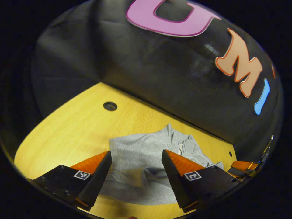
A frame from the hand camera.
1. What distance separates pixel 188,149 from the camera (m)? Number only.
0.303
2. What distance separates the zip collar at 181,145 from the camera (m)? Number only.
0.314
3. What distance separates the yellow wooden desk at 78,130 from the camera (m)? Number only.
0.216
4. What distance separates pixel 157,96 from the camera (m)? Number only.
0.370
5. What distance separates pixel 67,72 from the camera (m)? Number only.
0.273
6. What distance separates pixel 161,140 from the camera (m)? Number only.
0.289
